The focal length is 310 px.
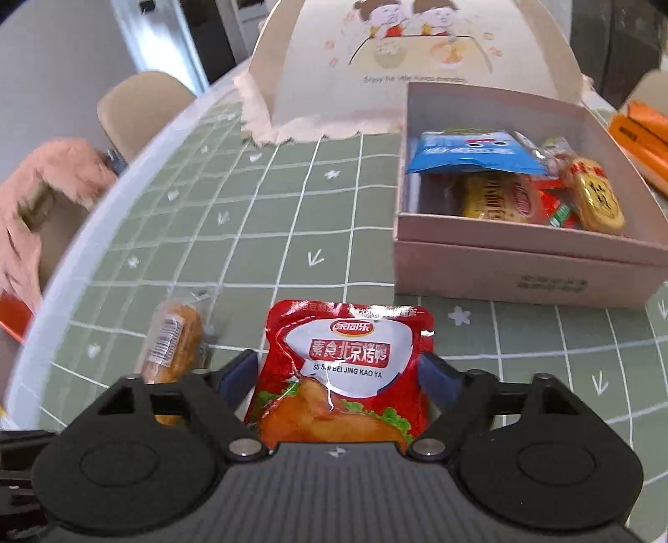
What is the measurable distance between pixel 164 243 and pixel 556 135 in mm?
421

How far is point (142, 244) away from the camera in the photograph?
0.284 m

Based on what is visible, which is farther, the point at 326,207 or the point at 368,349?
the point at 326,207

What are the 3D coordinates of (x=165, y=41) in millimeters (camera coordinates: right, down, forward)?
(-1545, -2173, 1852)

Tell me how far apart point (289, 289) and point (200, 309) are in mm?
72

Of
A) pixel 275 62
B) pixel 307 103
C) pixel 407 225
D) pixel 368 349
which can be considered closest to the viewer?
pixel 368 349

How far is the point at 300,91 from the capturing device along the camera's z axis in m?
0.336

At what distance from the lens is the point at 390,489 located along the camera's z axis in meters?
0.045

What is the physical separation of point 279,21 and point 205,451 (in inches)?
28.93

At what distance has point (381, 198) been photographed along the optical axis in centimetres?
25.4

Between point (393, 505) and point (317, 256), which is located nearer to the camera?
point (393, 505)

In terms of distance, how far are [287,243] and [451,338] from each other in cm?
14.3

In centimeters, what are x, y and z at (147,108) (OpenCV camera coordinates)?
(-61.8, -56.6, 76.1)

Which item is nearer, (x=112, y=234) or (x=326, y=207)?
(x=326, y=207)

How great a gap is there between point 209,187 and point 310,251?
169 millimetres

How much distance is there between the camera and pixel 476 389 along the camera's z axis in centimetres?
7.9

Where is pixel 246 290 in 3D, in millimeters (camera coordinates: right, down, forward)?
(-67, 6, 225)

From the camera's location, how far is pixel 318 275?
22.1 centimetres

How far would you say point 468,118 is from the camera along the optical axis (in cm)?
25.9

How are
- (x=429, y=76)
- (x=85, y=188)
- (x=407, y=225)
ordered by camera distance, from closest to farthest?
(x=407, y=225) < (x=429, y=76) < (x=85, y=188)

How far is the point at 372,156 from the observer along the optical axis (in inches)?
11.59

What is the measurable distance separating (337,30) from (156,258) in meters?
0.336

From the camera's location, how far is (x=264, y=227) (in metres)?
0.261
